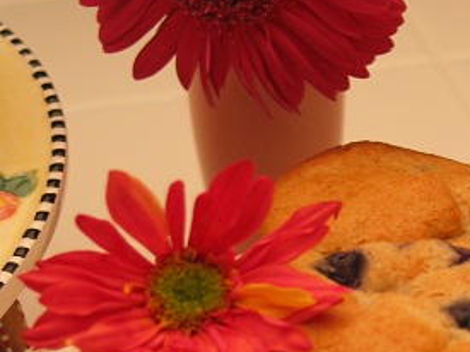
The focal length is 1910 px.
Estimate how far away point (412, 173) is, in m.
0.503
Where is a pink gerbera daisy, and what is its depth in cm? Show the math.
Location: (188, 287)
Endpoints: (31, 287), (342, 287)
Apparent span = 342 - 31 = 311 px
Actual span ≈ 6.8 cm
Depth = focal length * actual span / apparent span = 1910 * 6.8 / 311 = 41.8 cm
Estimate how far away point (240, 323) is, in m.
0.414
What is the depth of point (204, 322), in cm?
41.4
